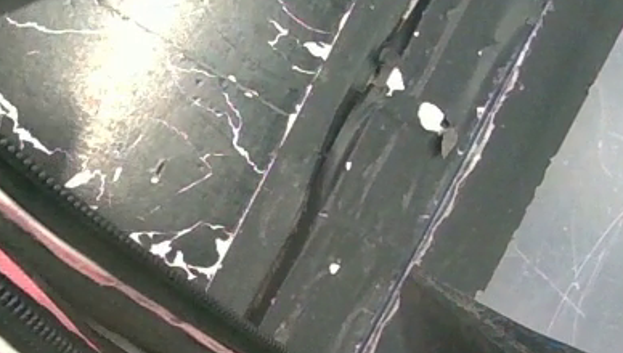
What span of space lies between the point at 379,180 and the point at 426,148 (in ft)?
0.10

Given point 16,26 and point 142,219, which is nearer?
point 16,26

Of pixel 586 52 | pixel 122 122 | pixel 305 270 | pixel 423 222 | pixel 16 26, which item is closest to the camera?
pixel 16 26

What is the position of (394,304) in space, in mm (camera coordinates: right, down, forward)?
(42, 67, 375)

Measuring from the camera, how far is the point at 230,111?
310 mm

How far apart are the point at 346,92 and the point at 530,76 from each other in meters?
0.11

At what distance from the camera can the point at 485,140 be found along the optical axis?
1.259 feet

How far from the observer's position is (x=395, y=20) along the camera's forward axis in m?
0.35

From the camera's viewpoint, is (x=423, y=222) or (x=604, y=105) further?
(x=604, y=105)

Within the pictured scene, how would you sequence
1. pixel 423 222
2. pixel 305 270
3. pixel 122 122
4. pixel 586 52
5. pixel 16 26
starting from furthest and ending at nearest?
pixel 586 52, pixel 423 222, pixel 305 270, pixel 122 122, pixel 16 26

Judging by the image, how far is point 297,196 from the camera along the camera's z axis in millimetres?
340

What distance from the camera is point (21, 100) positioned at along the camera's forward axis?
0.26m

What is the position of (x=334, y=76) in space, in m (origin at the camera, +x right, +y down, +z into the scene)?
(0.010, -0.047, 0.336)

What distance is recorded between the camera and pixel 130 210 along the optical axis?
295 millimetres

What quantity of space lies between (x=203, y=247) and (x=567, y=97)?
222mm

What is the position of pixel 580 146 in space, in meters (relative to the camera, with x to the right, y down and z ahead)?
(0.149, -0.016, 0.420)

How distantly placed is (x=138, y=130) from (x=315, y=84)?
8.8 cm

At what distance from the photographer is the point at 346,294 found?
364mm

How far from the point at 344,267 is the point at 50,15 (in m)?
0.19

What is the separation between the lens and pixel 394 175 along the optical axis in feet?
1.20

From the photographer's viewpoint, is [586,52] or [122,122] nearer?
[122,122]

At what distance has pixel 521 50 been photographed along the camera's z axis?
0.39 metres

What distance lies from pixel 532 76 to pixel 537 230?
88 mm
